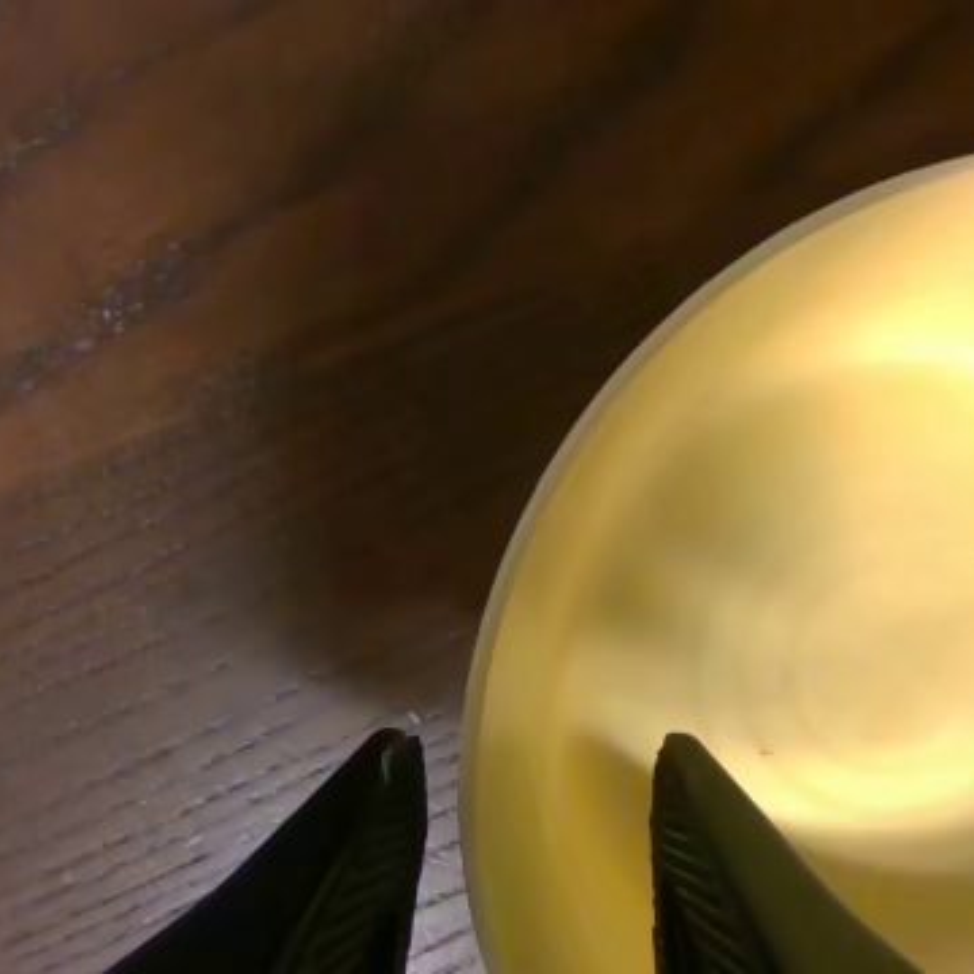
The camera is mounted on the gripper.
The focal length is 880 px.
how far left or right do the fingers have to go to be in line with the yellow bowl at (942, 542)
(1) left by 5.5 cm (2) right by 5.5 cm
2
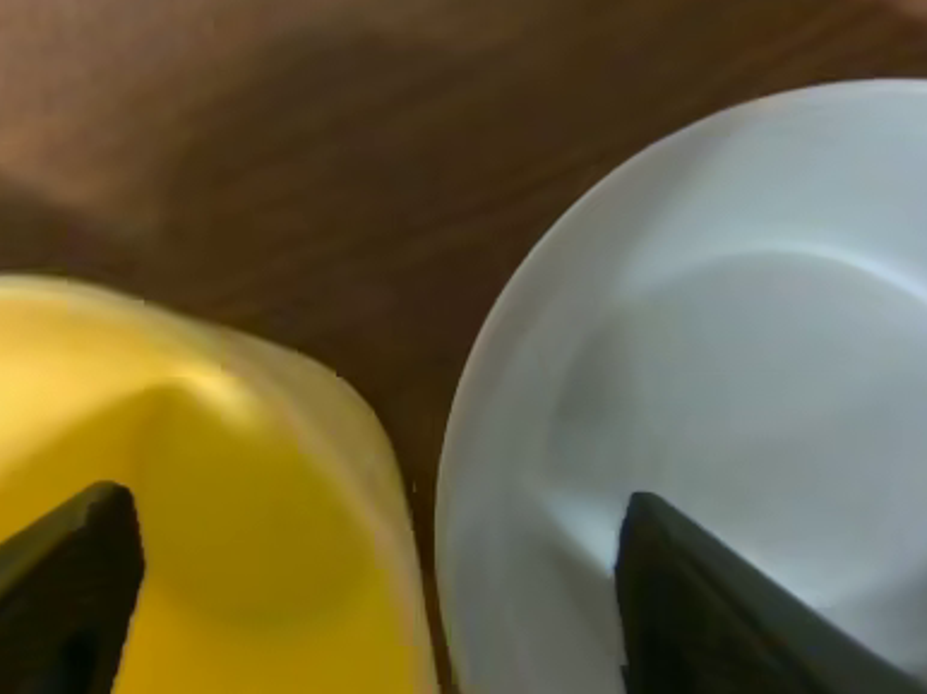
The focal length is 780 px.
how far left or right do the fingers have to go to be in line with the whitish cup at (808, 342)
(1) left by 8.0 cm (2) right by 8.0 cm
2
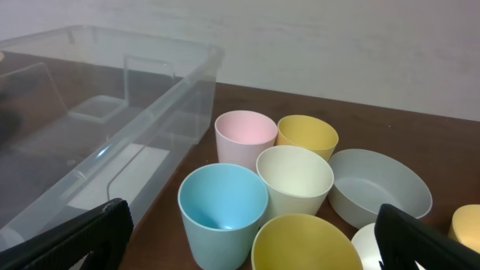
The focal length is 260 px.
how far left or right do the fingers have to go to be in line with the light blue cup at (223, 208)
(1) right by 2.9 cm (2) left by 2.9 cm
2
